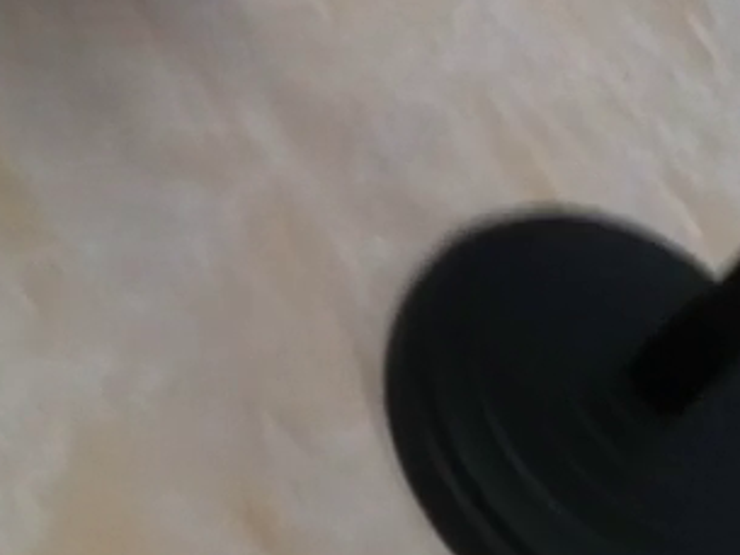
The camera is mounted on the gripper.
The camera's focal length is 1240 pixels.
<question>camera to the spot at pixel (74, 439) distance pls
I need it in inches. Use a full sentence.</question>
<answer>The spot at pixel (74, 439) appears at a camera distance of 9.0 in.</answer>
<question>Is the spot at pixel (95, 359) farther from the camera than the spot at pixel (729, 209), or is it the other way around? Use a full sentence.</question>
<answer>Given the spot at pixel (95, 359) and the spot at pixel (729, 209), the farther one from the lens is the spot at pixel (729, 209).</answer>
<question>Find the distance between the spot at pixel (251, 483) and the camera. I need it in inches. Use a full sentence.</question>
<answer>The spot at pixel (251, 483) appears at a camera distance of 9.4 in.</answer>
<question>In this picture, how far from the camera is the spot at pixel (110, 258) (inches)? Use a full sentence.</question>
<answer>Relative to the camera, the spot at pixel (110, 258) sits at a depth of 10.1 in.</answer>
<question>What is the depth value of the spot at pixel (454, 98) (inches)? Use a full sentence.</question>
<answer>The spot at pixel (454, 98) is at a depth of 13.1 in.</answer>
<question>Could you work out the distance between the spot at pixel (251, 483) and the spot at pixel (110, 258) (inches)? Use a full sentence.</question>
<answer>In the real scene, the spot at pixel (251, 483) and the spot at pixel (110, 258) are separated by 2.2 in, point to point.</answer>
<question>Report the depth value at the spot at pixel (30, 173). I need it in inches. Use a full sentence.</question>
<answer>Measured from the camera, the spot at pixel (30, 173) is 10.2 in away.</answer>
